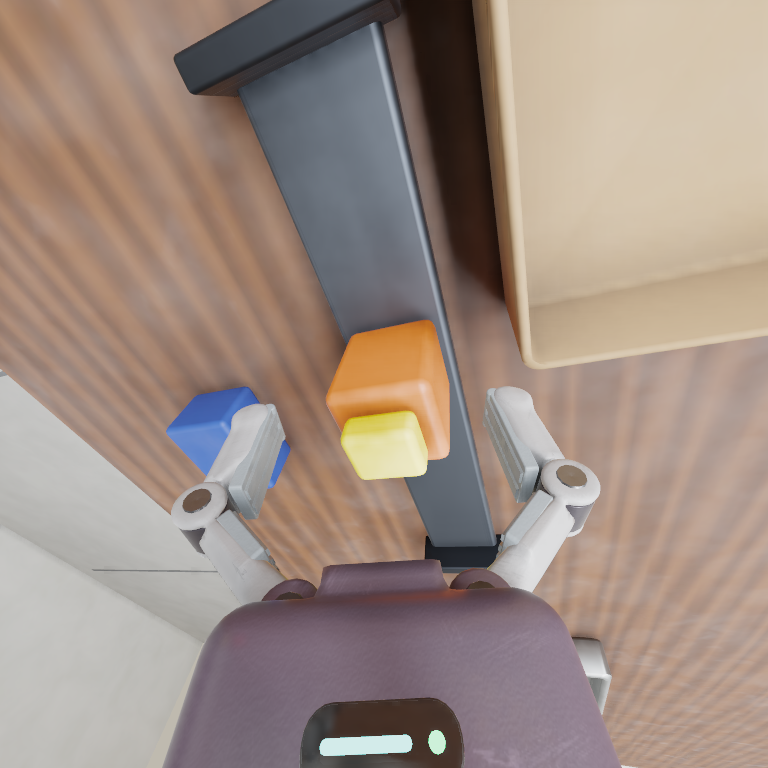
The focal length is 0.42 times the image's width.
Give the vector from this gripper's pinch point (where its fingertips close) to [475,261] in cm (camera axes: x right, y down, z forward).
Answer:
(4.6, -7.0, 5.2)

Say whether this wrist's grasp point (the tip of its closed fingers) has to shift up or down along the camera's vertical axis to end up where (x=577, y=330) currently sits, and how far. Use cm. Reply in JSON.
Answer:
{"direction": "up", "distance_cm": 3.3}

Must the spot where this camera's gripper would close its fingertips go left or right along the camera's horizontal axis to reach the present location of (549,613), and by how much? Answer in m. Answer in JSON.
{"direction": "right", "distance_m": 0.025}

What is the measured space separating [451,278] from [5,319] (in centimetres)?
30.5

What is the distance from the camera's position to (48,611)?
3032 millimetres

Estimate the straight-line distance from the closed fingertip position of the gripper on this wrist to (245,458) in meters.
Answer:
0.046

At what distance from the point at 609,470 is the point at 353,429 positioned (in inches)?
8.24

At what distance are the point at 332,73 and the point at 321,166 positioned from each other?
30mm

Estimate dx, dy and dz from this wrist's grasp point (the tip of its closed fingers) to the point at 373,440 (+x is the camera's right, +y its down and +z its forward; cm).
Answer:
(-0.3, 1.3, 1.7)

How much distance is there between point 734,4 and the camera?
108mm

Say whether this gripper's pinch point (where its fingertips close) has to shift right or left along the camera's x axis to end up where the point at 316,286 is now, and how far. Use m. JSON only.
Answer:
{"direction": "left", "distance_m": 0.037}

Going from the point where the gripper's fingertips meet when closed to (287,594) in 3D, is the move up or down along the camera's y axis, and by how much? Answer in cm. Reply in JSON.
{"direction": "down", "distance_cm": 3.0}

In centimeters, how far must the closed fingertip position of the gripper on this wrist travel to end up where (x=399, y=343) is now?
5.5

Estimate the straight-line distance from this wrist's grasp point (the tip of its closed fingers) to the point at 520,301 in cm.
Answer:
6.4

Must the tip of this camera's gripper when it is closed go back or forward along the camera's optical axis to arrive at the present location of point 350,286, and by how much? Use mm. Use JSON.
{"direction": "forward", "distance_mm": 56}

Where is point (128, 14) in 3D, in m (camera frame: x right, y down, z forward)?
(-0.098, -0.142, 0.133)

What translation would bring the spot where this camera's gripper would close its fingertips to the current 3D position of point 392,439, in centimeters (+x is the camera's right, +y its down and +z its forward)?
(0.4, 1.2, 1.4)

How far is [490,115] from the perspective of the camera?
11.4cm

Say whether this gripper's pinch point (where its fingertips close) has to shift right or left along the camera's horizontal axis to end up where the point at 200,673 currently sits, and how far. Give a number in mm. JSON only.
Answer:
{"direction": "left", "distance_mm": 25}

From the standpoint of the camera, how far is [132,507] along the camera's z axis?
7.538ft
